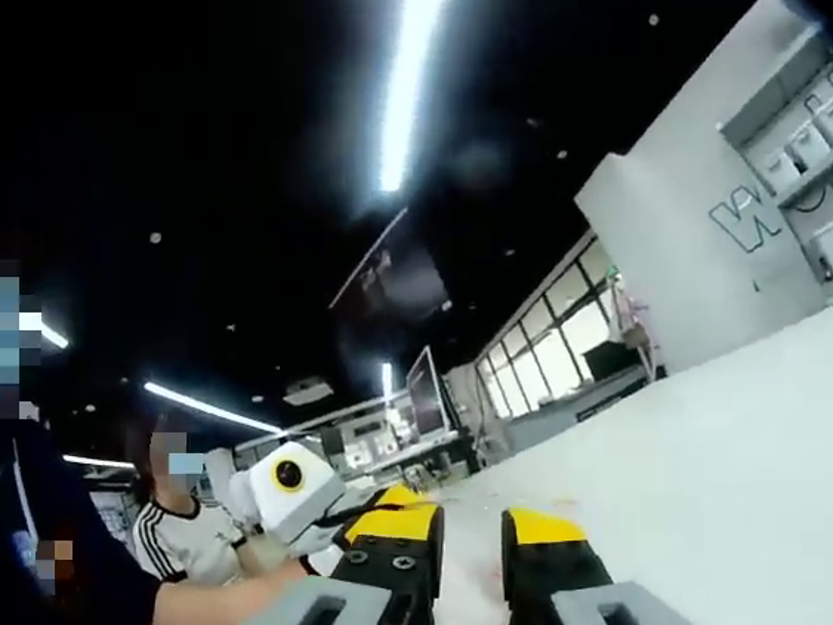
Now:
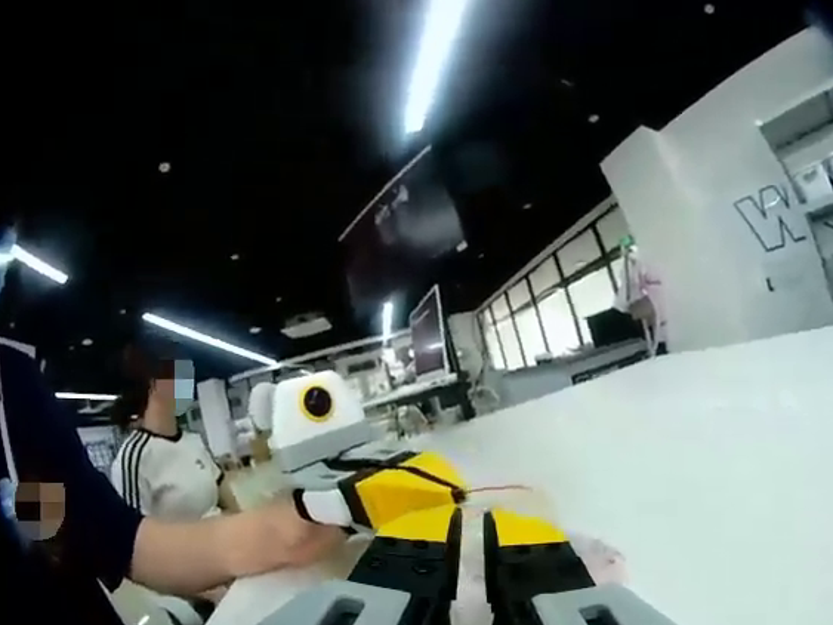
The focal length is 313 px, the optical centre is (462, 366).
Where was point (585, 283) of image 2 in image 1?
[577, 320]
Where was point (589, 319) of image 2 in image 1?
[586, 355]
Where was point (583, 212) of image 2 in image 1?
[566, 249]
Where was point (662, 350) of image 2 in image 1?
[661, 373]
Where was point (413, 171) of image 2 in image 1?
[392, 234]
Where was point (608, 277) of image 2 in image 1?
[599, 310]
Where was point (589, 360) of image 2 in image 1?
[591, 396]
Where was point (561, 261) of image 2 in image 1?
[551, 301]
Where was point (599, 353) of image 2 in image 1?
[601, 386]
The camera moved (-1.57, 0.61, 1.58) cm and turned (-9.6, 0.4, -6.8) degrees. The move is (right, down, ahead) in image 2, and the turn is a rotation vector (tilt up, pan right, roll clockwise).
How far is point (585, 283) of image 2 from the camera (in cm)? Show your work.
Match in image 1: (577, 320)
Lens distortion: too large to triangulate
Depth by eye ≈ 363.6 cm
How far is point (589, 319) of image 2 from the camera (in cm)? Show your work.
Match in image 1: (586, 355)
Lens distortion: too large to triangulate
Depth by eye ≈ 342.2 cm
